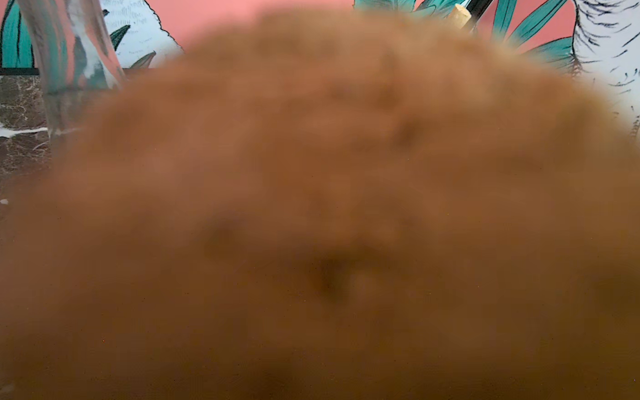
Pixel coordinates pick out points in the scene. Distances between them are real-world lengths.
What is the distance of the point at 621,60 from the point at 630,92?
0.178 ft

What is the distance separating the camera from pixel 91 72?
0.17 metres

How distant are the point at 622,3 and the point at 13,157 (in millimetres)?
888

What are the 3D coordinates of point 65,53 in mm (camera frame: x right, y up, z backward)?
(-115, 63, -154)

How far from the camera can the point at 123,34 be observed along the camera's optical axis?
1.551 feet

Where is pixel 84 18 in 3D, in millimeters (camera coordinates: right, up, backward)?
(-101, 74, -145)

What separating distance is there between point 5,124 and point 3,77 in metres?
0.07

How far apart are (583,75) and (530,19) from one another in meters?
0.15

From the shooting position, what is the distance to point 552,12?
538 mm

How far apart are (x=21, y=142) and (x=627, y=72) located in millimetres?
878

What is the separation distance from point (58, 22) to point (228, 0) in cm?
40.6

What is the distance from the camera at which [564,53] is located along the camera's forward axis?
0.53 m

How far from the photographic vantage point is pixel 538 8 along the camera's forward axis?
559 millimetres

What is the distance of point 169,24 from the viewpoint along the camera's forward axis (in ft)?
1.58

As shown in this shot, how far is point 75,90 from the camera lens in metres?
0.17

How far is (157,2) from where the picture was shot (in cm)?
45.2

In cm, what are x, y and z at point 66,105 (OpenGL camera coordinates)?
(-13.2, 4.7, -17.9)

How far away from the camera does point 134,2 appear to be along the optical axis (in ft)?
1.45
